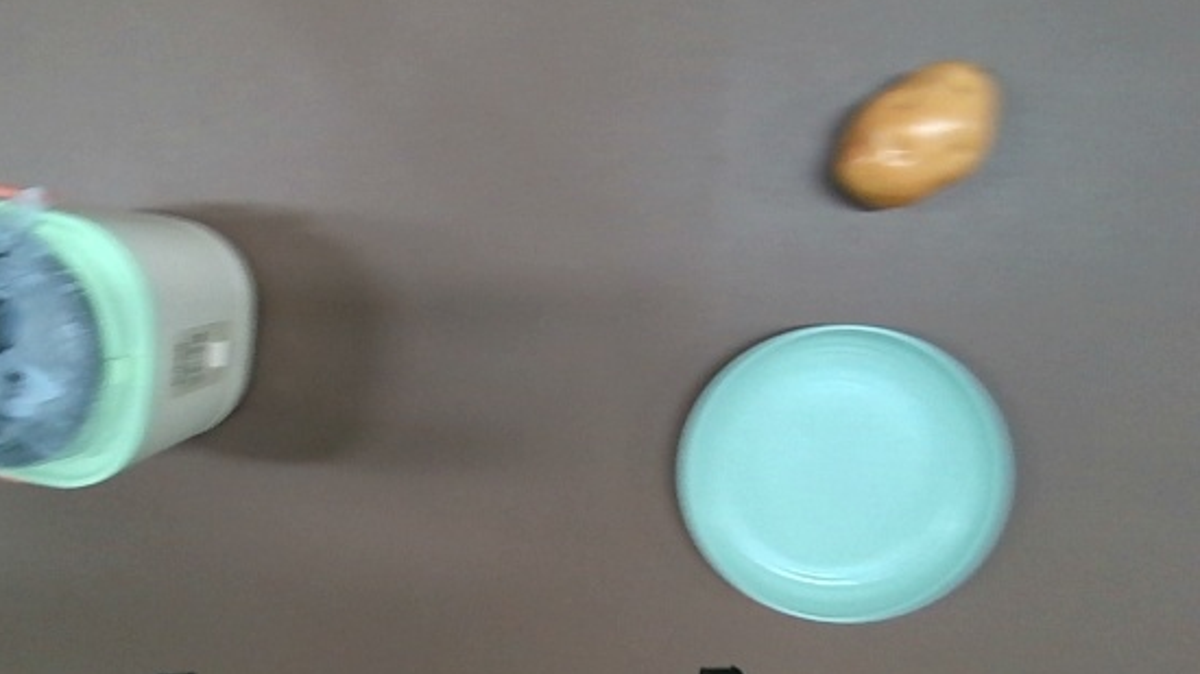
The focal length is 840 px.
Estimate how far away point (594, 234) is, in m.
0.566
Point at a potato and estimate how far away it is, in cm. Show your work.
Location: (921, 136)
Endpoints: (892, 86), (944, 184)
Span in the image = √((944 - 892)² + (184 - 86)²) = 111 px
True span ≈ 6.5 cm
Depth = focal length × true span / span in the image = 840 × 6.5 / 111 = 49.2 cm
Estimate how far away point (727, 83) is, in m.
0.535
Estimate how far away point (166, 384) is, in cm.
49.9
